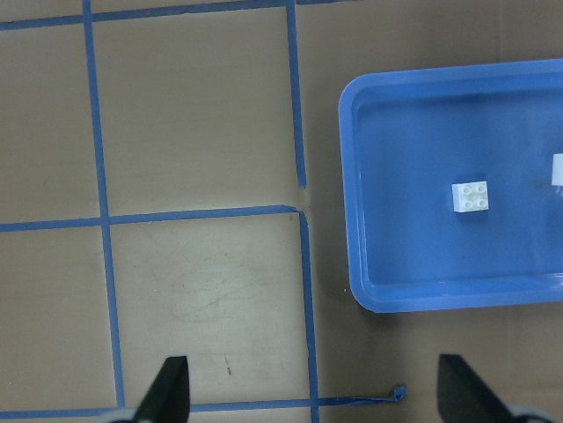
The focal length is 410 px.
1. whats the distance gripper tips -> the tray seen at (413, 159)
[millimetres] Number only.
370
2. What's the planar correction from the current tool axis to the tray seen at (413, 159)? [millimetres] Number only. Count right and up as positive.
137, 84
